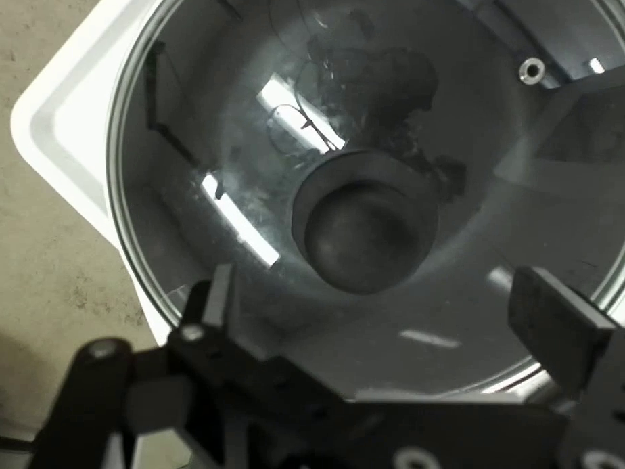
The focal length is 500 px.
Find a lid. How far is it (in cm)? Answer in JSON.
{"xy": [388, 139], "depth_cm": 29.7}
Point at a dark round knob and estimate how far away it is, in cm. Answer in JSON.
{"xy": [367, 236], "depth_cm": 18.0}
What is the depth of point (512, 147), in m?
0.276
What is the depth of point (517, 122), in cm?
26.8
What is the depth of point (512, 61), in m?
0.252
